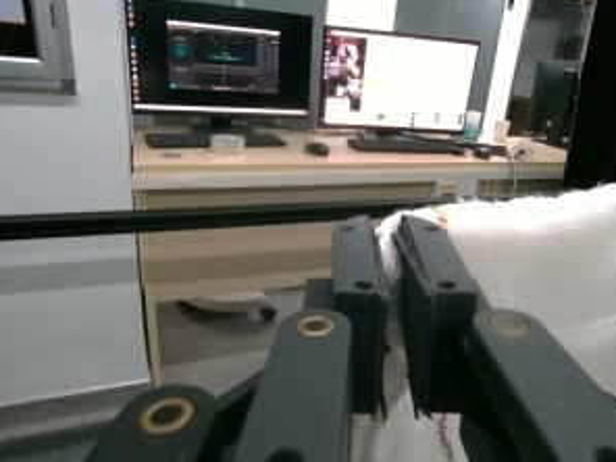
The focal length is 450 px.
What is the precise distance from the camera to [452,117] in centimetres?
180.4

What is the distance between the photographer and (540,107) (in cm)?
228.0

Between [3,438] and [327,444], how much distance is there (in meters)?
1.585

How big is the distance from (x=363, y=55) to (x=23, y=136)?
1103mm

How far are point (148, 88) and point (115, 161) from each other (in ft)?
1.513

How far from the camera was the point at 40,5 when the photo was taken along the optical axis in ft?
3.242

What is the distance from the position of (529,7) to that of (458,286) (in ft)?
20.067

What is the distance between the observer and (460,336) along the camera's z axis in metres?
0.076

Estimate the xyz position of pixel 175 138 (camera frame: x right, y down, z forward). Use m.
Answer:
(-0.405, -0.286, 1.424)

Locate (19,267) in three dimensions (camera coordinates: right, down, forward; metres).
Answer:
(-0.719, 0.091, 1.178)

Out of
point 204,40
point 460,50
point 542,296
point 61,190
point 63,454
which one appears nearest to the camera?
point 542,296

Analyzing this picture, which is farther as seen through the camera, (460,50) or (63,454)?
(460,50)

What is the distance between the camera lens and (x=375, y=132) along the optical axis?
5.799ft

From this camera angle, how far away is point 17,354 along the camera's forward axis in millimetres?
1249

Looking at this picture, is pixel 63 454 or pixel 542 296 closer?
pixel 542 296

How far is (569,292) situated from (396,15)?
4912mm

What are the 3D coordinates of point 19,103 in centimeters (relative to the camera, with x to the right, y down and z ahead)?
(-64.0, -28.6, 104.7)

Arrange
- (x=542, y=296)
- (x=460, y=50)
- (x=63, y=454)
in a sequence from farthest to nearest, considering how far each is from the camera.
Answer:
(x=460, y=50), (x=63, y=454), (x=542, y=296)

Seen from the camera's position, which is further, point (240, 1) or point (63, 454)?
point (240, 1)

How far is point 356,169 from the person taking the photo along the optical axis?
4.556 ft

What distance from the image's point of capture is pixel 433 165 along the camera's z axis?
1.500 m

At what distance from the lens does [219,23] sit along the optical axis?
1.513 metres

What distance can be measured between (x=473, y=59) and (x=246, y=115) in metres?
0.908
